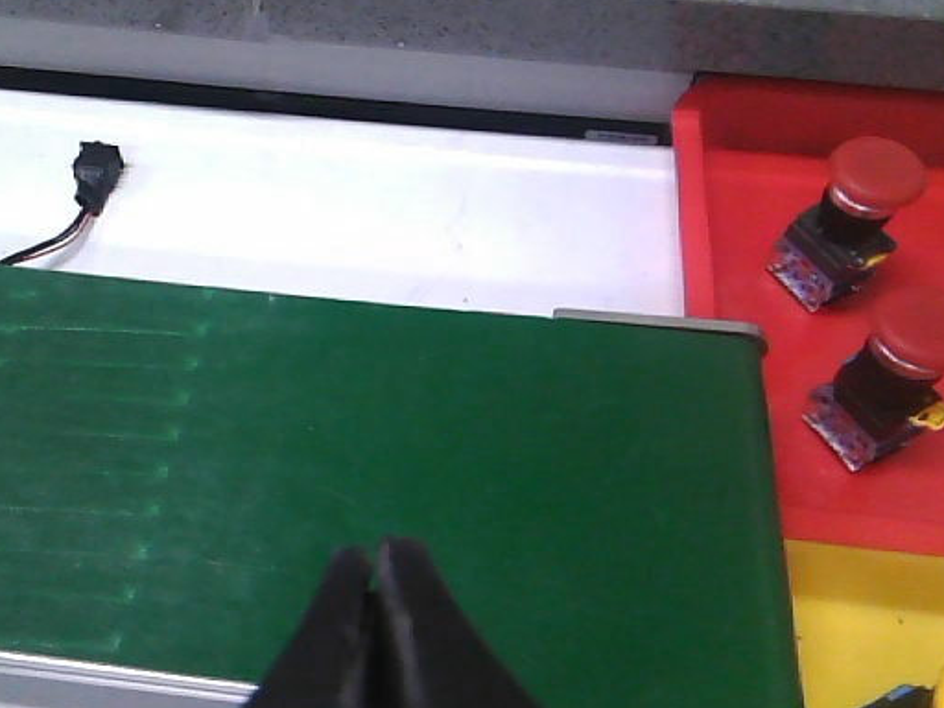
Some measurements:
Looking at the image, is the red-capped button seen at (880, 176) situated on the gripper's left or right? Right.
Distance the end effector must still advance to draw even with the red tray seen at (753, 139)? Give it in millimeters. Around 384 mm.
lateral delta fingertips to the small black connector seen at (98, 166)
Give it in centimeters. 14.5 cm left.
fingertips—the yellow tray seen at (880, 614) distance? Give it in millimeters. Around 303 mm.
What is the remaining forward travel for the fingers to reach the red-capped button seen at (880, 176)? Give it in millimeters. Around 273 mm.
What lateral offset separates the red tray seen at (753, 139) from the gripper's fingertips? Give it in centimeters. 19.1 cm right.
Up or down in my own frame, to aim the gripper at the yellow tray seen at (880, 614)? Down.
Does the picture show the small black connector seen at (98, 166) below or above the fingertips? Above.
